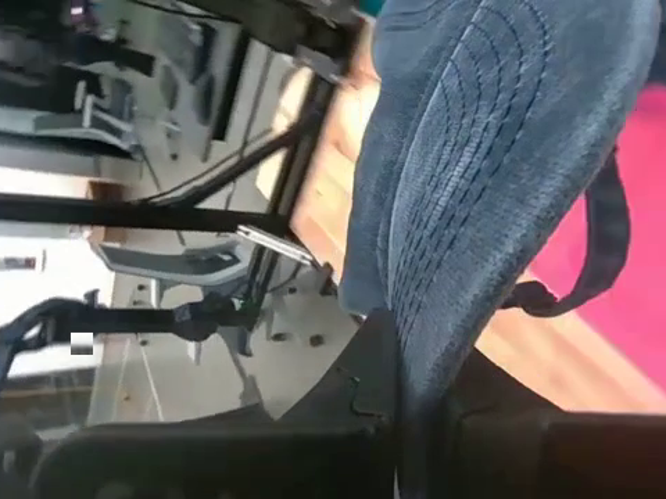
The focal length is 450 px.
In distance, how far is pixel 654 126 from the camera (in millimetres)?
397

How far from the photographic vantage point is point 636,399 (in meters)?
0.408

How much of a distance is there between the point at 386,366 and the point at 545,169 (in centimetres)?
4.4

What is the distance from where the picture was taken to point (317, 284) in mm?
831

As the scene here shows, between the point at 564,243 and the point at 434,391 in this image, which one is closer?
the point at 434,391

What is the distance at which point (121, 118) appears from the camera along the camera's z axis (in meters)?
4.400

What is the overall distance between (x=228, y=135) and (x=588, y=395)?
103.4cm

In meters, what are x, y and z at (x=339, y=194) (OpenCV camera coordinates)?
(0.013, -0.097, 0.803)

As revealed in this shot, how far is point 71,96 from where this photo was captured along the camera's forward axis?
4.381 metres

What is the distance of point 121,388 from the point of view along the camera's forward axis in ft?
18.708

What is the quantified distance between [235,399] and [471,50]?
3401 mm

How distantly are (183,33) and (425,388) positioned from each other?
53.62 inches

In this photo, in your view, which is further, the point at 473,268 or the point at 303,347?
the point at 303,347

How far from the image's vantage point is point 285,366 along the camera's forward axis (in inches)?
104.41

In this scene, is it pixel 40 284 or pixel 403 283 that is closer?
pixel 403 283

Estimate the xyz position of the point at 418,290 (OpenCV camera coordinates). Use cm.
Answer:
(1.8, 0.9, 9.2)

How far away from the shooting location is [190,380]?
3940 mm

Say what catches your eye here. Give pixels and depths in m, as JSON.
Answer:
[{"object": "hat", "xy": [404, 345], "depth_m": 0.087}]
